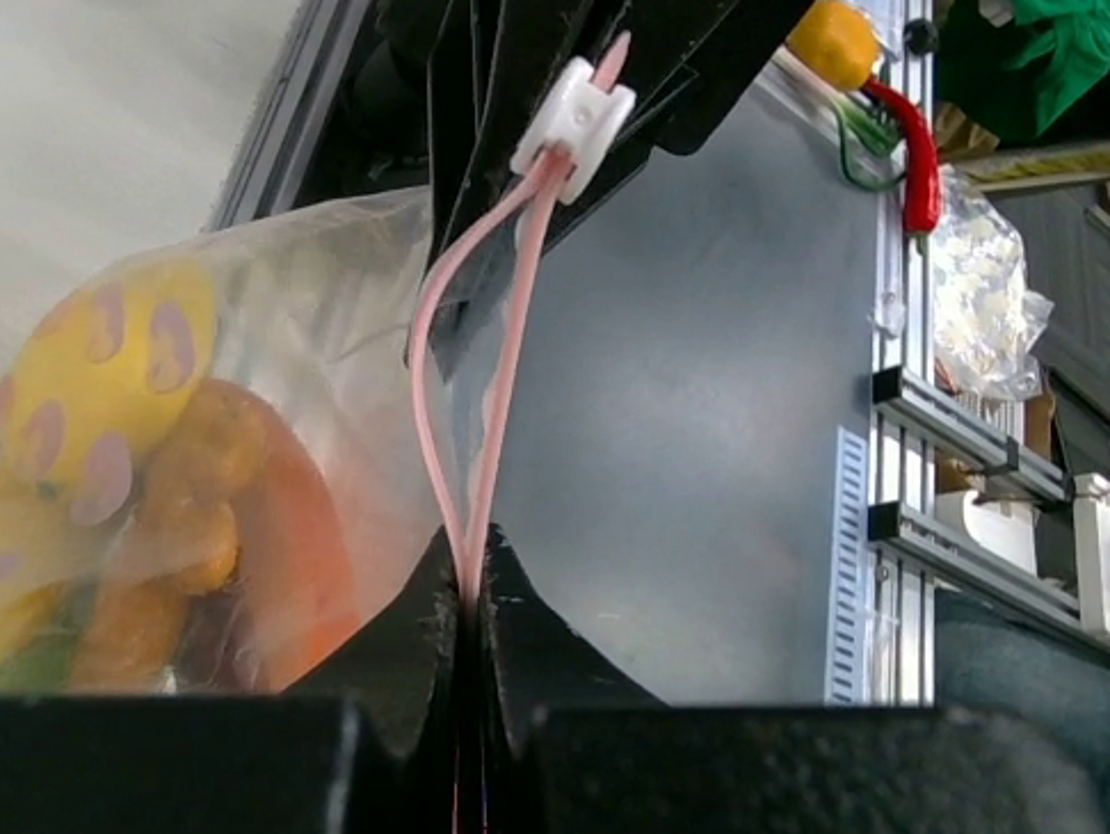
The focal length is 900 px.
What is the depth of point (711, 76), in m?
0.168
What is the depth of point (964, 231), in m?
1.017
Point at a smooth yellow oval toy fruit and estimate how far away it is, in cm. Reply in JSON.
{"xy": [832, 37], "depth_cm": 77.0}
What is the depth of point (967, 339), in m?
0.958
